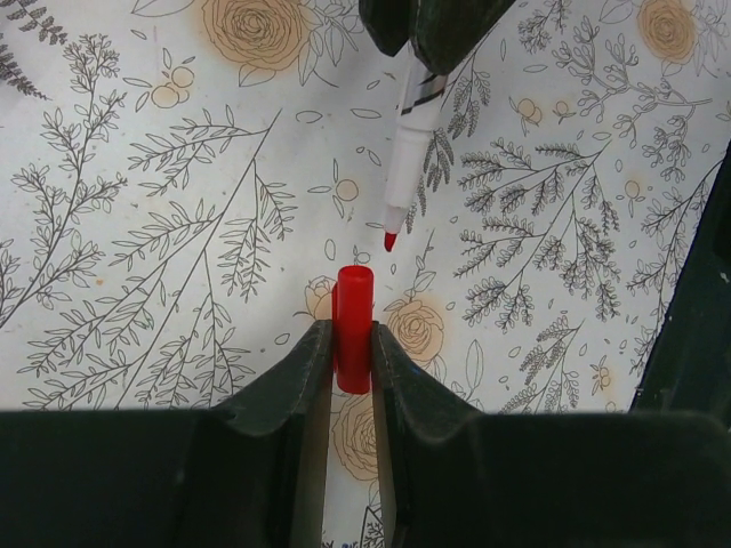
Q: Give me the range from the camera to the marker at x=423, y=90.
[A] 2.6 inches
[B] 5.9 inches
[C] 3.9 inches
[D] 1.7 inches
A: C
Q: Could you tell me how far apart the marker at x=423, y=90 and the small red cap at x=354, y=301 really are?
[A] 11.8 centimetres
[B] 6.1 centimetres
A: B
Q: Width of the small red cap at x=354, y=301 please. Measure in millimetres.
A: 11 millimetres
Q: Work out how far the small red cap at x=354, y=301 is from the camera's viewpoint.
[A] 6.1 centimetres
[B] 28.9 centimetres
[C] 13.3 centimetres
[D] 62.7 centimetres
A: C
